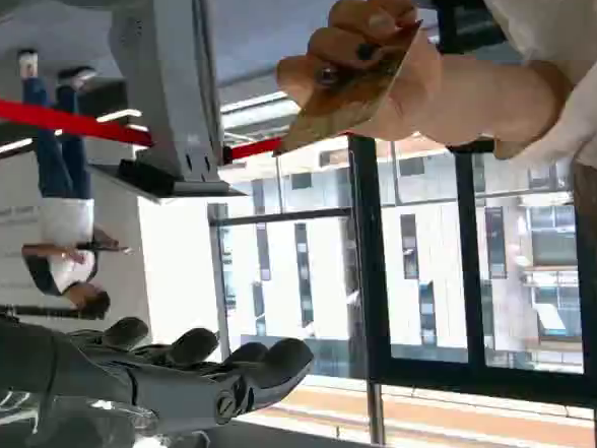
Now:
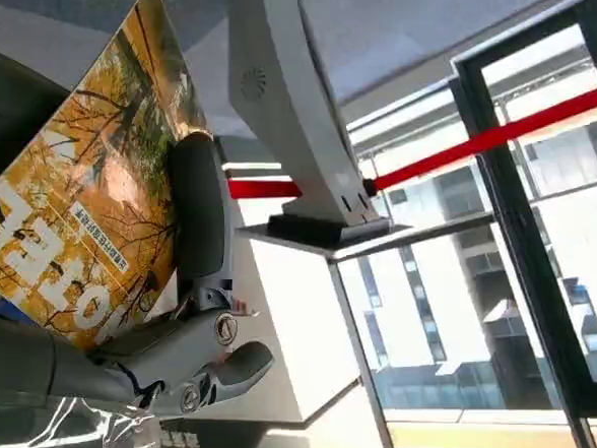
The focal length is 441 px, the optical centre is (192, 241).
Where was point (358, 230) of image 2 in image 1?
[192, 186]
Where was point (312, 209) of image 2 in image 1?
[156, 160]
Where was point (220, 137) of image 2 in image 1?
[124, 83]
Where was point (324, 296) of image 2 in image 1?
[200, 254]
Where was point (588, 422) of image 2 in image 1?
[382, 388]
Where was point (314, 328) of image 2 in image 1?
[183, 282]
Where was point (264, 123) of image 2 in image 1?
[133, 72]
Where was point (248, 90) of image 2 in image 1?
[125, 37]
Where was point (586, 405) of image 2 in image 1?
[382, 375]
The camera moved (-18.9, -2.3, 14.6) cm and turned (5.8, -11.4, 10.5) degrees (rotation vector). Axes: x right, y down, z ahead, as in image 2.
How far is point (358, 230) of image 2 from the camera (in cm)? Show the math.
In image 1: (192, 186)
Lens distortion: small
With the camera's turn undone = (192, 186) rotated by (-5.8, 11.4, -10.5) degrees = (274, 223)
Disparity in x = 274 - 358 = -84 px
Pixels from centre = 274 - 192 = 82 px
Depth = (focal length * move right - pixels from centre * move ahead) / disparity = (441 * (-18.9) - 82 * 14.6) / (-84) = (-8334.9 - 1197.2) / (-84) = -9532.1 / (-84) = 113.5 cm
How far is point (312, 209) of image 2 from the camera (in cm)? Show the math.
In image 1: (156, 160)
Lens distortion: small
With the camera's turn undone = (156, 160) rotated by (-5.8, 11.4, -10.5) degrees = (234, 205)
Disparity in x = 234 - 312 = -78 px
Pixels from centre = 234 - 192 = 42 px
Depth = (focal length * move right - pixels from centre * move ahead) / disparity = (441 * (-18.9) - 42 * 14.6) / (-78) = (-8334.9 - 613.2) / (-78) = -8948.1 / (-78) = 114.7 cm
